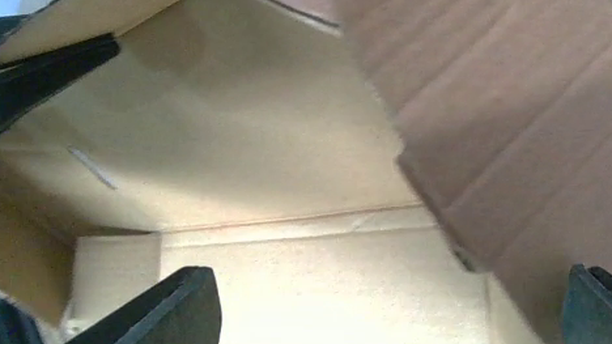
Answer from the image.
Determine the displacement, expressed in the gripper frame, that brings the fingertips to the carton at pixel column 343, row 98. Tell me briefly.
Looks like 1.4 cm left, 1.3 cm up and 6.3 cm forward.
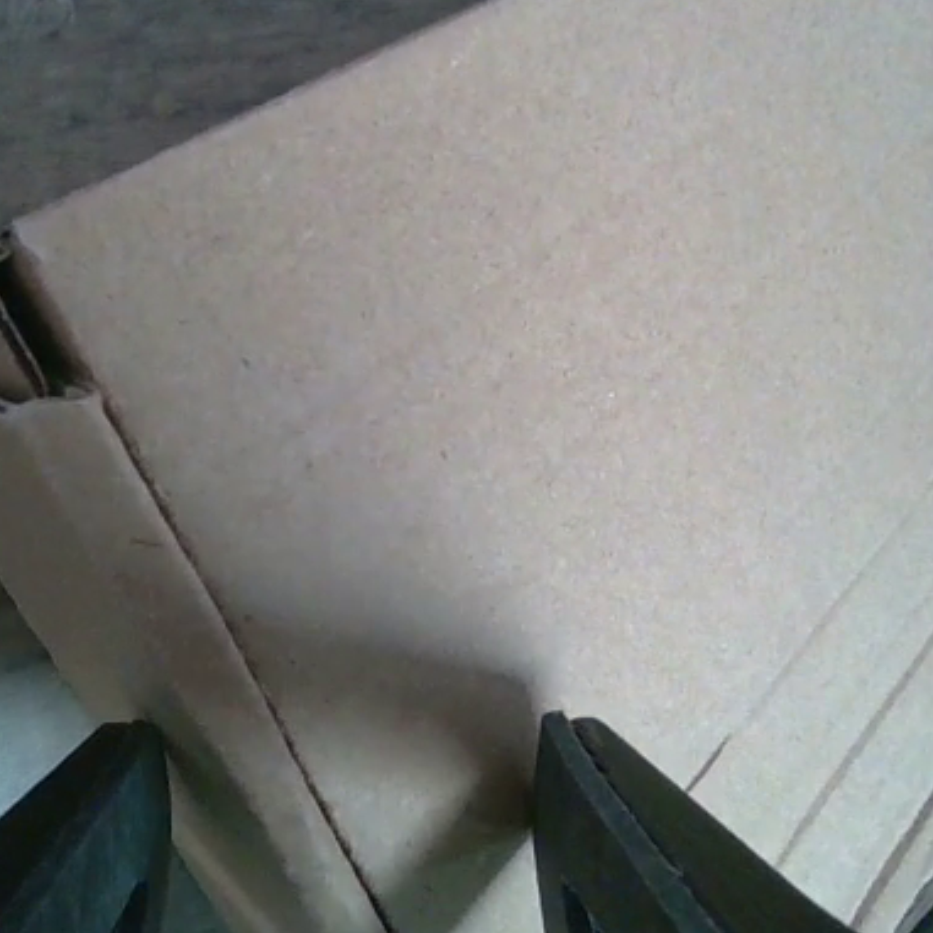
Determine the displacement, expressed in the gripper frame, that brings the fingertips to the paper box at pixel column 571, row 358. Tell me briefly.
Looks like 2.2 cm right, 3.7 cm up and 1.8 cm forward.
